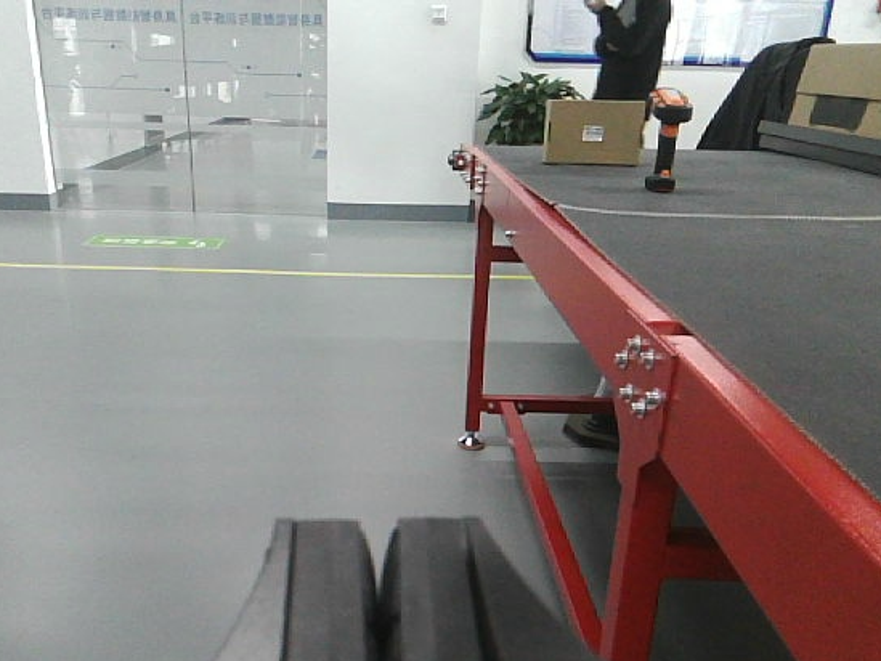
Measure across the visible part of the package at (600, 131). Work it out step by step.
Physical size ~ 22.4 cm
Opposite edges: (546, 130), (641, 133)
Size in pixels = sqrt((641 - 546)**2 + (133 - 130)**2) = 95 px
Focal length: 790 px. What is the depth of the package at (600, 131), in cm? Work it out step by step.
Depth = focal length * physical size / size in pixels = 790 * 22.4 / 95 = 186.3 cm
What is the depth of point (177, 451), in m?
2.14
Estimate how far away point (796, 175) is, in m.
1.77
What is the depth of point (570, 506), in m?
1.92
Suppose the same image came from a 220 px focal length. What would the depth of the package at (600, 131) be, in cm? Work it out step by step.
Depth = focal length * physical size / size in pixels = 220 * 22.4 / 95 = 51.9 cm
